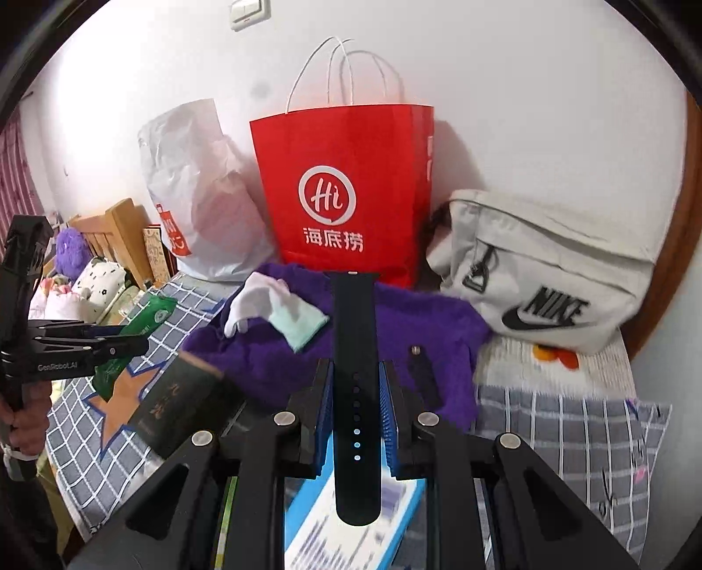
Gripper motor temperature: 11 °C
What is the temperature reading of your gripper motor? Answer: My gripper motor reads 11 °C.
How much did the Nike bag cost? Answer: I can't tell what the Nike bag cost from this photo.
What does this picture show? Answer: It shows a black strap with holes held between your gripper's jaws, above a checked cloth with bags, a purple cloth and other items on it.
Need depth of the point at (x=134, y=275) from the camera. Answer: roughly 78.5 centimeters
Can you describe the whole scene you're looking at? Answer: You're looking at a surface covered with a grey and white checked cloth, against a white wall. A white plastic bag, a red paper bag with Chinese writing and a pale Nike bag stand along the back, with a purple cloth in front of them. Your jaws hold a black strap in the middle, while on the left a hand holds another black gripper with a green packet in it.
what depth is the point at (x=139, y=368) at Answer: roughly 31.6 centimeters
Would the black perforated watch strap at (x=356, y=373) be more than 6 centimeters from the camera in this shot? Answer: yes
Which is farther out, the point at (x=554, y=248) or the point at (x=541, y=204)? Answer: the point at (x=541, y=204)
